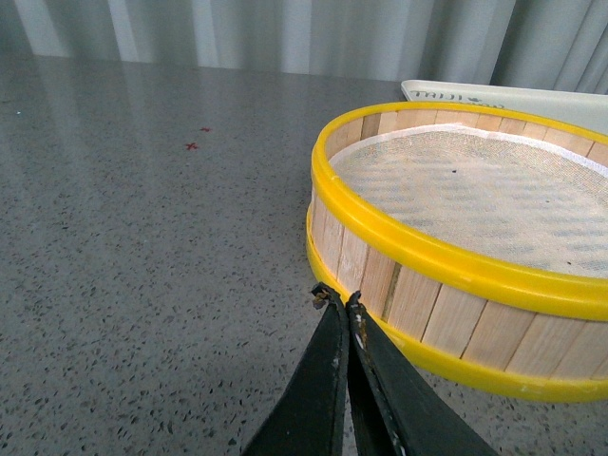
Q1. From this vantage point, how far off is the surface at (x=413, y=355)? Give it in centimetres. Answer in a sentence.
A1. The camera sees the surface at (x=413, y=355) at a depth of 18 centimetres.

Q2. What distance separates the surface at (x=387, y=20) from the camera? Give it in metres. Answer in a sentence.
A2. The surface at (x=387, y=20) sits 0.60 metres from the camera.

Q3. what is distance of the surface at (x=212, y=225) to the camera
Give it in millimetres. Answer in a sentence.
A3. The surface at (x=212, y=225) is at a depth of 263 millimetres.

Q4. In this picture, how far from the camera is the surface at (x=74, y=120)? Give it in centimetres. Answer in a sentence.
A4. The camera sees the surface at (x=74, y=120) at a depth of 42 centimetres.

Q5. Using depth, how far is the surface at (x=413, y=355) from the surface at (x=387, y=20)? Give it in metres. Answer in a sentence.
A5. The straight-line distance between the surface at (x=413, y=355) and the surface at (x=387, y=20) is 0.59 metres.

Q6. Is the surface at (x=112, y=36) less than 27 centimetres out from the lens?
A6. no

